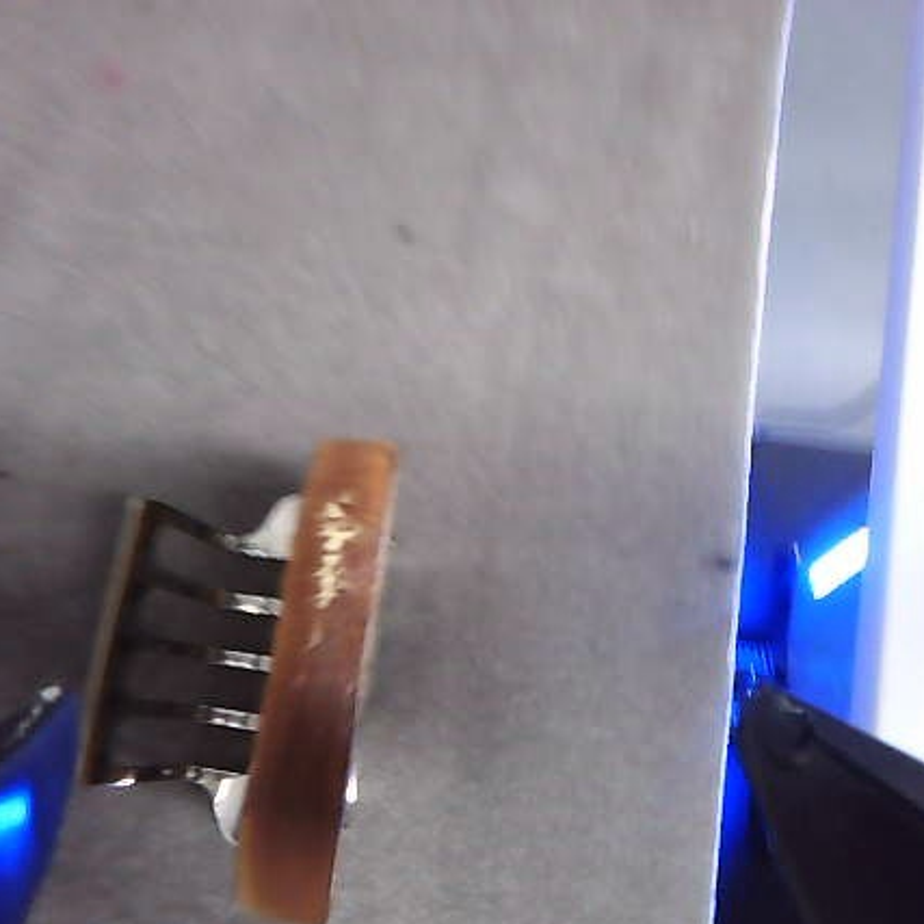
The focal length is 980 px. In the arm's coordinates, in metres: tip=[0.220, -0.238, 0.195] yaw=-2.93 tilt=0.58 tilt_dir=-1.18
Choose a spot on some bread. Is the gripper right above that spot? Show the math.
Bread: pixel (325, 669)
Spot straight below the gripper: (487, 725)
Gap right in the picture ≈ -0.022 m
Gap up in the picture ≈ 0.010 m
Picture right, in the arm's axes = (cos(yaw), sin(yaw)) = (cos(-2.93), sin(-2.93)) = (-0.978, -0.210)
Picture up, in the arm's axes = (-sin(yaw), cos(yaw)) = (0.210, -0.978)
Move = gap right × picture right + gap up × picture up = -0.022 × (-0.978, -0.210) + 0.010 × (0.210, -0.978) = (0.024, -0.005) m
New position = tip + move = (0.220, -0.238) + (0.024, -0.005) = (0.244, -0.243) m
Distance to move = √(0.024² + (-0.005)²) = 0.025 m
Lined up (within 0.02 m)? 0.025 ≥ 0.02, so no
